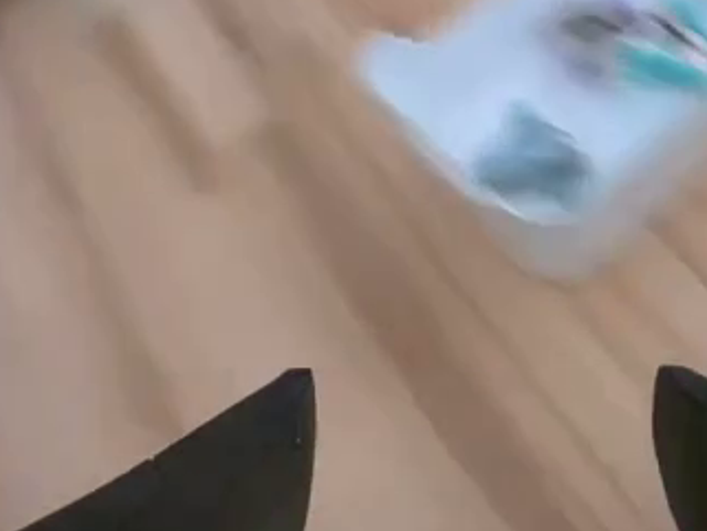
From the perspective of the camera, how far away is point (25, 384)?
0.427 metres

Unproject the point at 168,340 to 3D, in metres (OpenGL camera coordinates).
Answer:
(-0.101, -0.042, -0.407)

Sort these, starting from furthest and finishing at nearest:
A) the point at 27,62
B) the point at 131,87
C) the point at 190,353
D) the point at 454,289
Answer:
the point at 27,62 → the point at 131,87 → the point at 190,353 → the point at 454,289

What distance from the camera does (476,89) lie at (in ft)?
1.311

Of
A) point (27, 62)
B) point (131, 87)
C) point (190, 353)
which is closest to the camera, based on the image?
point (190, 353)

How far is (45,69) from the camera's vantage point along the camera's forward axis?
1.782 ft

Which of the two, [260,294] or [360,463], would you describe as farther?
[260,294]

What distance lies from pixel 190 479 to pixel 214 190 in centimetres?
38.6

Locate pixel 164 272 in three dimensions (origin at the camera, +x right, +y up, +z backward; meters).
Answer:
(-0.109, -0.004, -0.429)

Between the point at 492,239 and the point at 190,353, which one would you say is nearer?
the point at 492,239

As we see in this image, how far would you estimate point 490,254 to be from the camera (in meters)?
0.365

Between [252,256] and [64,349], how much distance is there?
122 mm

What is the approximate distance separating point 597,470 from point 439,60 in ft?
0.707

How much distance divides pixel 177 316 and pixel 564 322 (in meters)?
0.214

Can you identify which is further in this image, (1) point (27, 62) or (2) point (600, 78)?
(1) point (27, 62)

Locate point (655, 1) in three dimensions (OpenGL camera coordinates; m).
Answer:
(0.166, 0.145, -0.378)

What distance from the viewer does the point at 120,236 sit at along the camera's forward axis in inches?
17.77

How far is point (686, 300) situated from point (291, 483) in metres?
0.283

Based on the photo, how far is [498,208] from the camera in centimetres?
28.6

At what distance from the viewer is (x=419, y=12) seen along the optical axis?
0.451 metres

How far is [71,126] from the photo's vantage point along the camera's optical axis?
0.508m

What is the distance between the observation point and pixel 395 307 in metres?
0.370
